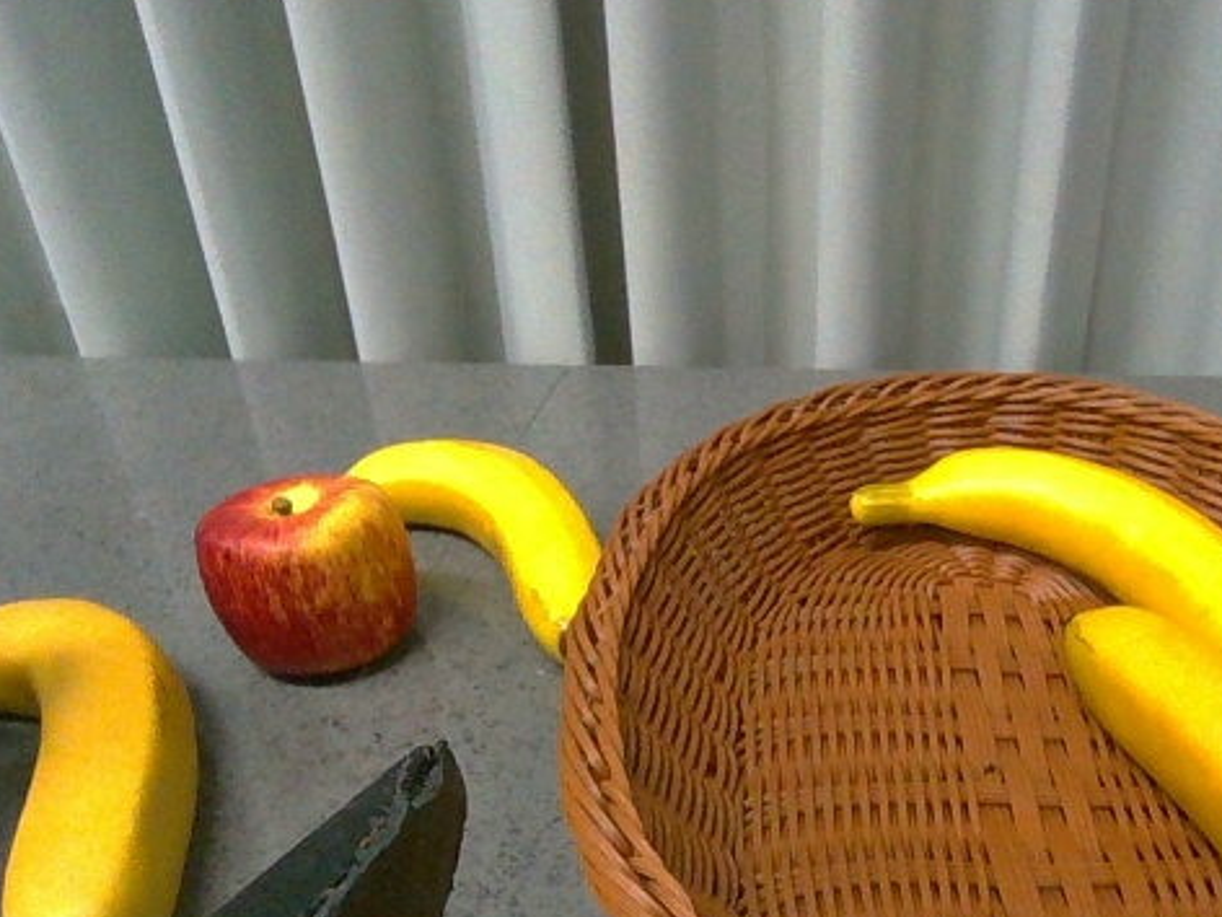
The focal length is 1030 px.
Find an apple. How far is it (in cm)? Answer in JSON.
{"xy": [306, 558], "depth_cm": 34.6}
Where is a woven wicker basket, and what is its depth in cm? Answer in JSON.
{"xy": [933, 915], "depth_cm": 26.8}
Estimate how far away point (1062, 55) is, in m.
0.554
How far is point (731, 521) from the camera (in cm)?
38.1
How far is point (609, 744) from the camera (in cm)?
24.4
